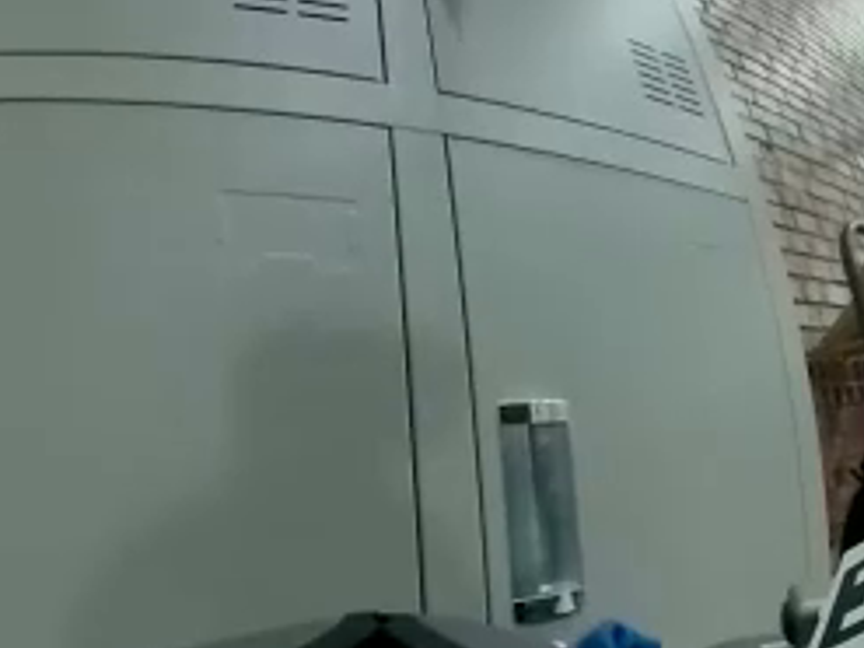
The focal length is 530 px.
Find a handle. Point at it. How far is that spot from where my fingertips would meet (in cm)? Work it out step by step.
Where the fingertips would meet: pixel (417, 607), depth ≈ 11.0 cm
Handle: pixel (533, 429), depth ≈ 25.3 cm
Forward = object depth - fingertip depth = 25.3 - 11.0 = 14.3 cm
Right of the fingertips ≈ 6.7 cm
Down from the fingertips ≈ -2.1 cm
Distance = √(forward² + right² + down²) = √(14.3² + 6.7² + (-2.1)²) = 15.9 cm
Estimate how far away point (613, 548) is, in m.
0.253
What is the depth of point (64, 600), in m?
0.179
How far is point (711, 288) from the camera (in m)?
0.318
